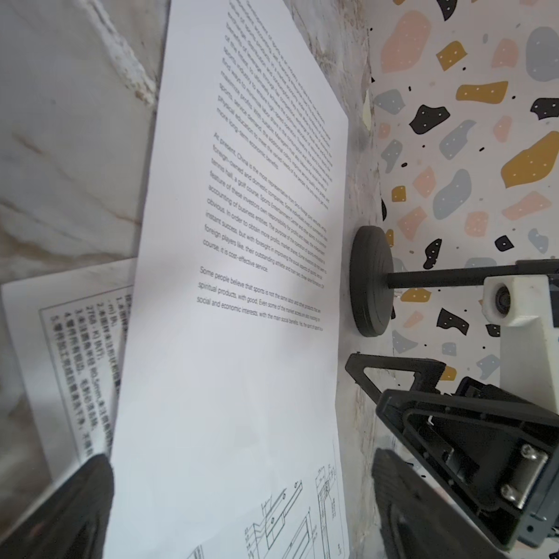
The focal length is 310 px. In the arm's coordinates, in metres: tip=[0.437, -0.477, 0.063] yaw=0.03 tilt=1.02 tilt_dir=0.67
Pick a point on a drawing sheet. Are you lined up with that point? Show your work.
Drawing sheet: at (68, 309)
Where the gripper would land, going straight down: (149, 438)
Offset right in the picture ≈ -0.032 m
Offset up in the picture ≈ 0.047 m
Picture right, in the arm's axes = (cos(yaw), sin(yaw)) = (cos(0.03), sin(0.03)) = (1.000, 0.030)
Picture up, in the arm's axes = (-sin(yaw), cos(yaw)) = (-0.030, 1.000)
Move = offset right × picture right + offset up × picture up = -0.032 × (1.000, 0.030) + 0.047 × (-0.030, 1.000) = (-0.033, 0.046) m
Target = tip + move = (0.437, -0.477) + (-0.033, 0.046) = (0.404, -0.431) m
Length of the move = √((-0.033)² + 0.046²) = 0.057 m
Lined up (within 0.02 m)? 0.057 ≥ 0.02, so no
